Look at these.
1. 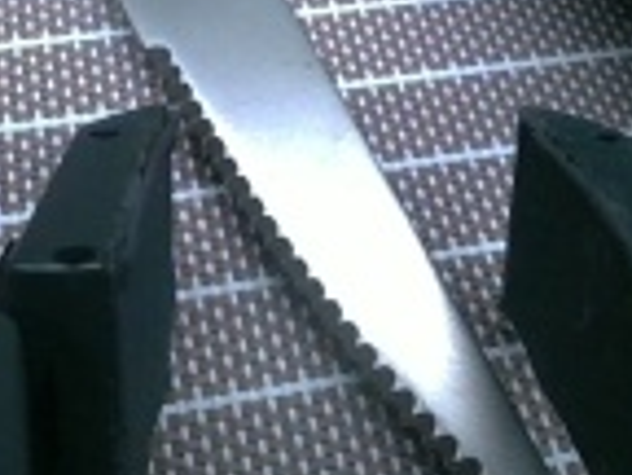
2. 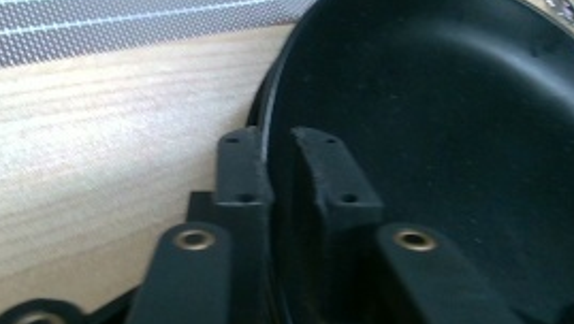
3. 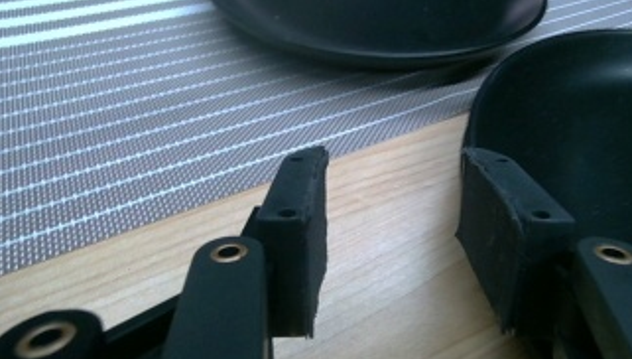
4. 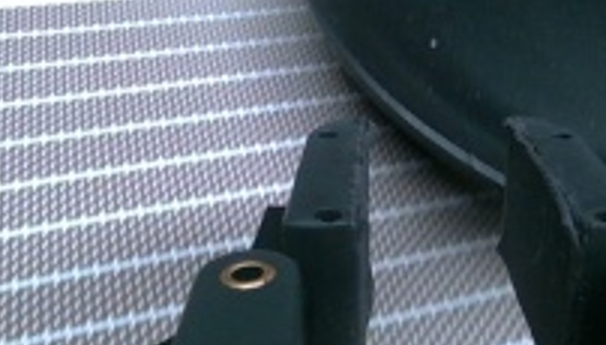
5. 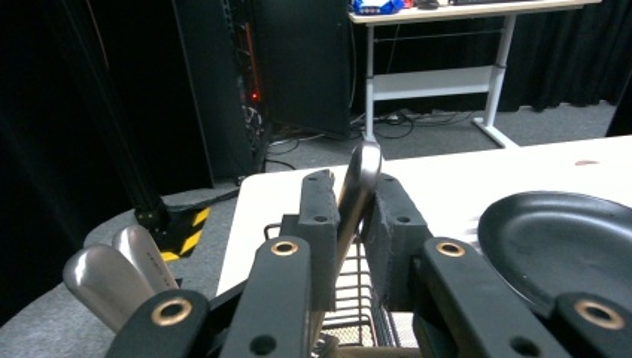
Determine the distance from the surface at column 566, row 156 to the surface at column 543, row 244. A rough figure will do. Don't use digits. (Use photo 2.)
Five centimetres

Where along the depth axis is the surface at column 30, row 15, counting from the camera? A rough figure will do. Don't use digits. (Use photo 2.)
Fifteen centimetres

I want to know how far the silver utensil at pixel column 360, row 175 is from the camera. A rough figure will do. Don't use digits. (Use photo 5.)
Nine centimetres

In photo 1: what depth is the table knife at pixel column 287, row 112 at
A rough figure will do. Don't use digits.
Twelve centimetres

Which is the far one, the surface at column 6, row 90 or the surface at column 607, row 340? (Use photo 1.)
The surface at column 6, row 90

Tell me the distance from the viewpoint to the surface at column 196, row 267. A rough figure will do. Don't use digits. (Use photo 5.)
One hundred eighteen centimetres

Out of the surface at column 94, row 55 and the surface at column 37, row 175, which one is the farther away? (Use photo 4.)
The surface at column 94, row 55

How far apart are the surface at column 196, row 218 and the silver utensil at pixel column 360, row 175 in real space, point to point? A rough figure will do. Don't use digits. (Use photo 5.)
One hundred forty-four centimetres

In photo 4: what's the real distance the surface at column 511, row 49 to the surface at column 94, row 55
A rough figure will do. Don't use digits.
Twelve centimetres

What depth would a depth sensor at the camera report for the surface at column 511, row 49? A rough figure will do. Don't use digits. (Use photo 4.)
Eighteen centimetres

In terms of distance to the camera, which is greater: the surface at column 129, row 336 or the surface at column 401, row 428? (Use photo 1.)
The surface at column 401, row 428

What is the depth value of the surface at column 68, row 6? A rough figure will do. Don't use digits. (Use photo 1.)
Twelve centimetres

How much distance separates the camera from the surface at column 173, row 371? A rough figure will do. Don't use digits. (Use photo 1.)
Eleven centimetres

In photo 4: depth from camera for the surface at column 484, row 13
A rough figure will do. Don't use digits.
Nineteen centimetres

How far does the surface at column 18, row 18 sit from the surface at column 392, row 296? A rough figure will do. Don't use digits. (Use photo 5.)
One hundred twenty-nine centimetres

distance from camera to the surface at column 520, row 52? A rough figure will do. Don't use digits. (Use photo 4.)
Eighteen centimetres

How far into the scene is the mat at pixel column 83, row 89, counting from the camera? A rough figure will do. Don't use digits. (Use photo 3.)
Twenty-one centimetres

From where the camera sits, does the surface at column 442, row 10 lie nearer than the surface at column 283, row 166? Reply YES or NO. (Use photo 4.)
NO

